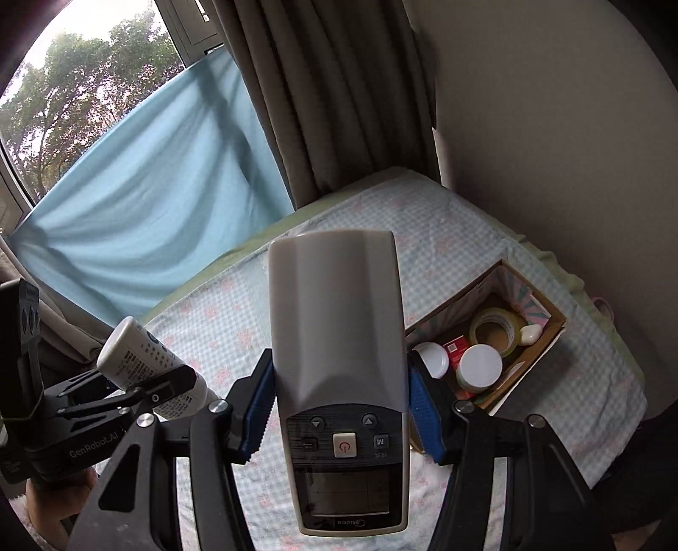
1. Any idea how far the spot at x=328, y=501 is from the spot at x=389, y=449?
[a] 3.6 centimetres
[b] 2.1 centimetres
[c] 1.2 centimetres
a
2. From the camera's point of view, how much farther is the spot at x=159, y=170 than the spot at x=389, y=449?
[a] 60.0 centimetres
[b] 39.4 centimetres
a
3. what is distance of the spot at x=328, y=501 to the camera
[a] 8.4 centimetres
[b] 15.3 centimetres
a
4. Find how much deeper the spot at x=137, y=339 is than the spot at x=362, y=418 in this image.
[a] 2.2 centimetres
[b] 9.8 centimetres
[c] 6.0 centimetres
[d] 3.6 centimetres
d
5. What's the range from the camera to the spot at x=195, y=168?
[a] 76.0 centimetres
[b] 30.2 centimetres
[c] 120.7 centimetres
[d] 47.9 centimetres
a
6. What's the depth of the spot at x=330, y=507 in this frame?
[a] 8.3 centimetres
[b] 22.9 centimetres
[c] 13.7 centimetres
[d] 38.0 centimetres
a
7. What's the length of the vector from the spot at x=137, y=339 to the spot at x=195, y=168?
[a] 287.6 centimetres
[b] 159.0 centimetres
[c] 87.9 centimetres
c
